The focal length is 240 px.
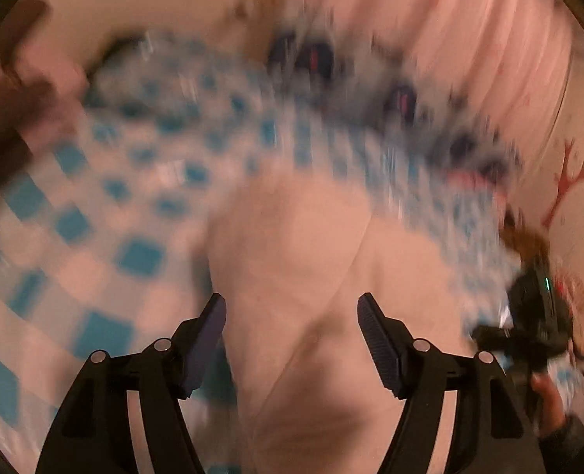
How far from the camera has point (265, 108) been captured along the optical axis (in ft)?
1.968

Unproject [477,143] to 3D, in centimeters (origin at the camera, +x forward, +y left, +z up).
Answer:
(95.7, -101.9, 51.1)

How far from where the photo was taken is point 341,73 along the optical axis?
2.679 ft

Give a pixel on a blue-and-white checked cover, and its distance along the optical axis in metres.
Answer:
(108,223), 0.251 metres

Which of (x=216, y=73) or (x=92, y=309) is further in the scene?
(x=216, y=73)

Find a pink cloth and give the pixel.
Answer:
(466, 40)

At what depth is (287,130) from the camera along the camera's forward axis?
2.127 ft

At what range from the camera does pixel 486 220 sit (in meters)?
0.929

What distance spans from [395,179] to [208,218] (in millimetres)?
597

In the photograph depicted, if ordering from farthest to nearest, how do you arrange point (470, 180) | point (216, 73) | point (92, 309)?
point (470, 180), point (216, 73), point (92, 309)

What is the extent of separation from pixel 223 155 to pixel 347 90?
69.0 centimetres

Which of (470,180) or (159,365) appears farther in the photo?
(470,180)

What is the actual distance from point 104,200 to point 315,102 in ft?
3.022

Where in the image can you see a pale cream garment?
[303,262]

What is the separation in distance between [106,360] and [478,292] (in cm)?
71.5

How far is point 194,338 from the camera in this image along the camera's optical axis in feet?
0.247

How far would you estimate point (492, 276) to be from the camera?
1.983 ft

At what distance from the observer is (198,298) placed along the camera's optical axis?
0.779 feet

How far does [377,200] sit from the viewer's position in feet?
2.069

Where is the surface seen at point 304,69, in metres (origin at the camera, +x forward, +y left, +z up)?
(0.800, -0.051, 0.673)
